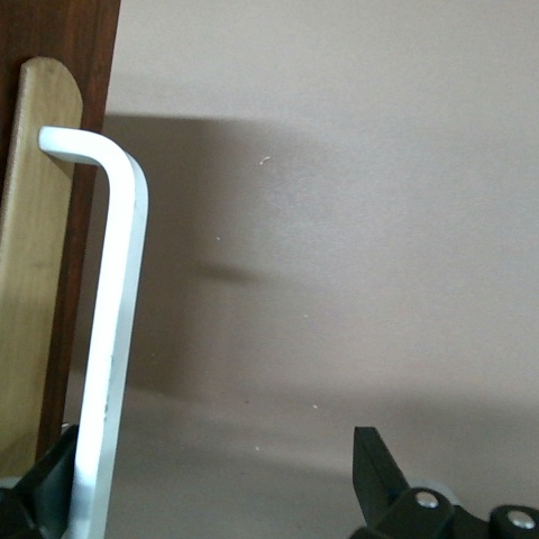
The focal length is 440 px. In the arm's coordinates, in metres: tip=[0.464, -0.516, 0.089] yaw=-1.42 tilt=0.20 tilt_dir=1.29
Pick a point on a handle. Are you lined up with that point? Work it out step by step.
Handle: at (70, 145)
Spot straight below the gripper: (267, 376)
Error right in the picture ≈ -0.032 m
Error up in the picture ≈ 0.100 m
Picture right, in the arm's axes = (cos(yaw), sin(yaw)) = (cos(-1.42), sin(-1.42)) = (0.150, -0.989)
Picture up, in the arm's axes = (-sin(yaw), cos(yaw)) = (0.989, 0.150)
Move = error right × picture right + error up × picture up = -0.032 × (0.150, -0.989) + 0.100 × (0.989, 0.150) = (0.094, 0.047) m
Goal = tip + move = (0.464, -0.516) + (0.094, 0.047) = (0.558, -0.469) m
Distance to move = √(0.094² + 0.047²) = 0.105 m
Lined up (within 0.02 m)? 0.105 ≥ 0.02, so no
